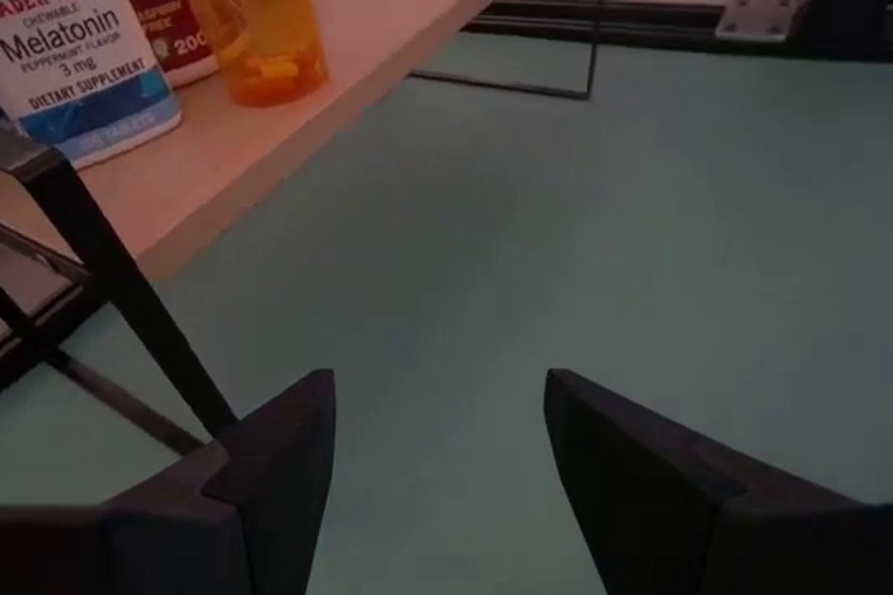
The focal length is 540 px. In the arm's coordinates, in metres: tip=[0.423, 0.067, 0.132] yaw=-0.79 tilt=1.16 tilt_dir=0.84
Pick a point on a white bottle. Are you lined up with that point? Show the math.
White bottle: at (60, 55)
Spot straight below the gripper: below the picture
Offset right in the picture ≈ -0.103 m
Offset up in the picture ≈ 0.098 m
Picture right, in the arm's axes = (cos(yaw), sin(yaw)) = (cos(-0.79), sin(-0.79)) = (0.704, -0.710)
Picture up, in the arm's axes = (-sin(yaw), cos(yaw)) = (0.710, 0.704)
Move = offset right × picture right + offset up × picture up = -0.103 × (0.704, -0.710) + 0.098 × (0.710, 0.704) = (-0.003, 0.142) m
Goal = tip + move = (0.423, 0.067) + (-0.003, 0.142) = (0.420, 0.209) m
Distance to move = √((-0.003)² + 0.142²) = 0.142 m
Lined up (within 0.02 m)? 0.142 ≥ 0.02, so no
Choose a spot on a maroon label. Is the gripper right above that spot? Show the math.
Maroon label: at (169, 33)
Spot straight below the gripper: below the picture
Offset right in the picture ≈ -0.088 m
Offset up in the picture ≈ 0.147 m
Picture right, in the arm's axes = (cos(yaw), sin(yaw)) = (cos(-0.79), sin(-0.79)) = (0.704, -0.710)
Picture up, in the arm's axes = (-sin(yaw), cos(yaw)) = (0.710, 0.704)
Move = offset right × picture right + offset up × picture up = -0.088 × (0.704, -0.710) + 0.147 × (0.710, 0.704) = (0.042, 0.166) m
Goal = tip + move = (0.423, 0.067) + (0.042, 0.166) = (0.465, 0.233) m
Distance to move = √(0.042² + 0.166²) = 0.171 m
Lined up (within 0.02 m)? 0.171 ≥ 0.02, so no
